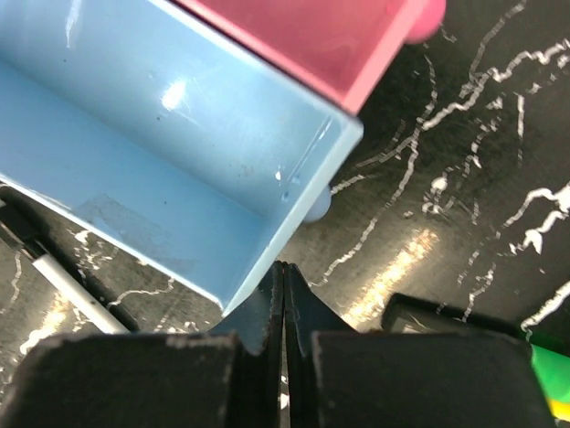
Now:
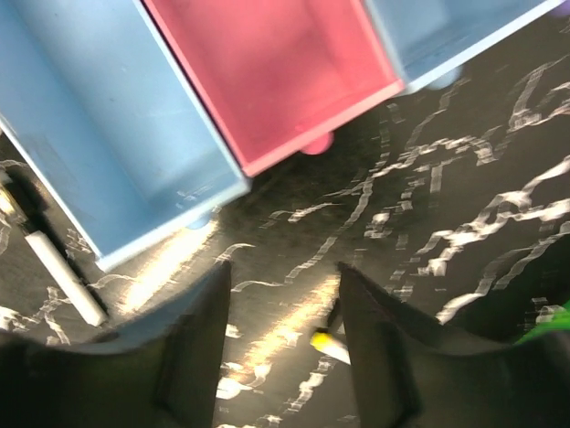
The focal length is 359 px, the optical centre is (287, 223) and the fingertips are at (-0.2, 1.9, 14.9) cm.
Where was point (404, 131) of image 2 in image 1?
[456, 56]
